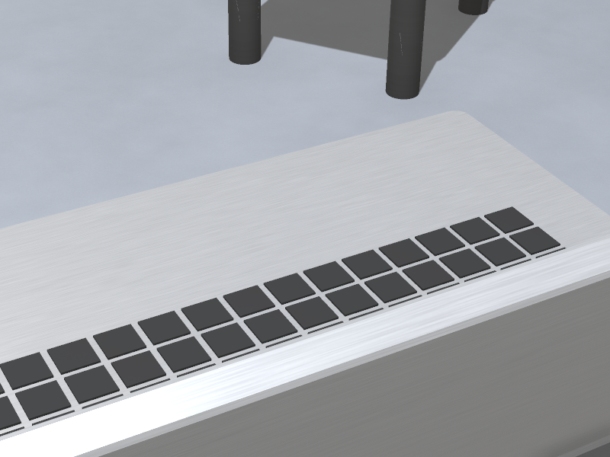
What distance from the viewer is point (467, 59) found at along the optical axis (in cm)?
74.2

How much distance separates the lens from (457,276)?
534 mm

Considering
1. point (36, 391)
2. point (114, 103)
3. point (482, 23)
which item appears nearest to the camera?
point (36, 391)

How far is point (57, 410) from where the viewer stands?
45.8 centimetres

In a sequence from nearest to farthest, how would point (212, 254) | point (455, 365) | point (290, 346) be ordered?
1. point (290, 346)
2. point (455, 365)
3. point (212, 254)

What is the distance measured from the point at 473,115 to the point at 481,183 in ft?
0.30

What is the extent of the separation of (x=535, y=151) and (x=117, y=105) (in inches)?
8.93

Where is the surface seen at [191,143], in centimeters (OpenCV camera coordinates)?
(-5.9, -4.4, 65.1)

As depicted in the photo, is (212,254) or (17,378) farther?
(212,254)

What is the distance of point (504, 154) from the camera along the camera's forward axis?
2.045ft

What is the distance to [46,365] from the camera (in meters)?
0.48

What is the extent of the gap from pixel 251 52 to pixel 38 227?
214mm

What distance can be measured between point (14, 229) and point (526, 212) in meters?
0.23

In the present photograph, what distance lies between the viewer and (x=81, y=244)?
1.805 ft

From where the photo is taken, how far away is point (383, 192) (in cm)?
59.1

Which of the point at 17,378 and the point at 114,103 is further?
the point at 114,103

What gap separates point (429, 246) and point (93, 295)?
148mm

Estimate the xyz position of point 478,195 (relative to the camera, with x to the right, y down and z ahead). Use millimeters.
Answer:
(82, -16, 590)

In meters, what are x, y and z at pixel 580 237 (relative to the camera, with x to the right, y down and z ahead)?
(0.124, 0.004, 0.562)

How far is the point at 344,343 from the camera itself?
0.21 meters

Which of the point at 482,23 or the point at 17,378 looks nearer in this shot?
the point at 17,378

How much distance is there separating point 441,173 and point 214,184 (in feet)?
0.36

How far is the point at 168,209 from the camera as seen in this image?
575 millimetres
